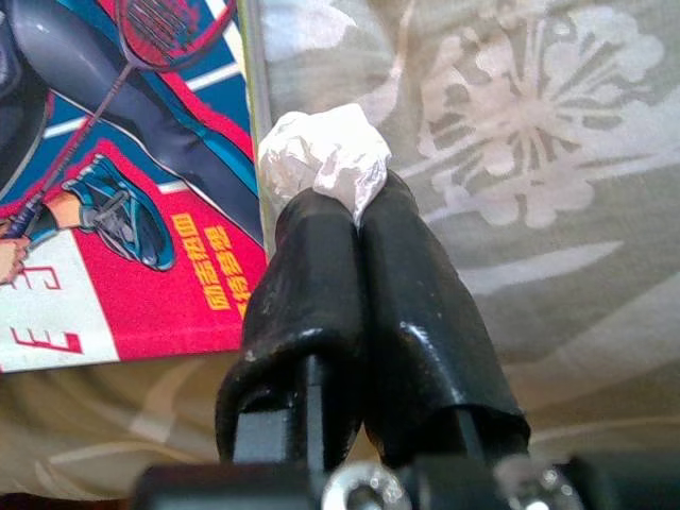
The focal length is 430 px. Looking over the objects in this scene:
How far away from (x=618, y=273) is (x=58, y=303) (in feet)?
0.513

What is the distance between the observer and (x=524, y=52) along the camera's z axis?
105 mm

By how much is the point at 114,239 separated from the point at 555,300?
0.403 feet

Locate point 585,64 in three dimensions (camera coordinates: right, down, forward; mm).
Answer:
(60, -45, 102)

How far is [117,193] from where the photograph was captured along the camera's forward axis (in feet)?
0.405

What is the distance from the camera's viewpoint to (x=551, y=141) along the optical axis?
0.104 meters

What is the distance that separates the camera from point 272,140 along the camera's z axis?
0.111 meters

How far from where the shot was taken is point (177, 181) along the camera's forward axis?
11.7cm

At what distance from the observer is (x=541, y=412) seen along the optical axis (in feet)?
0.404

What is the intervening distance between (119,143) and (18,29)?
45 mm

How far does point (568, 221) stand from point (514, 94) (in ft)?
0.113

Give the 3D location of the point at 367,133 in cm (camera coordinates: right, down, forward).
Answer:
(0.8, -3.1, 11.0)

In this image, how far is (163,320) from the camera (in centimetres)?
12.4

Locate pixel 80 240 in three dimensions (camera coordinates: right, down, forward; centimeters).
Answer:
(-7.7, -0.4, 12.8)

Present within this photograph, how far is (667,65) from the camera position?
0.320ft

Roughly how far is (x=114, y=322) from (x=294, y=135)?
0.078 m

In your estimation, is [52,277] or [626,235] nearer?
[626,235]

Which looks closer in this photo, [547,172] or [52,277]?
[547,172]

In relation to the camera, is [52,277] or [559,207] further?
[52,277]

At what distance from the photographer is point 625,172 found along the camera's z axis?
3.97 inches

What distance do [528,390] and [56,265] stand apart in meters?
0.143
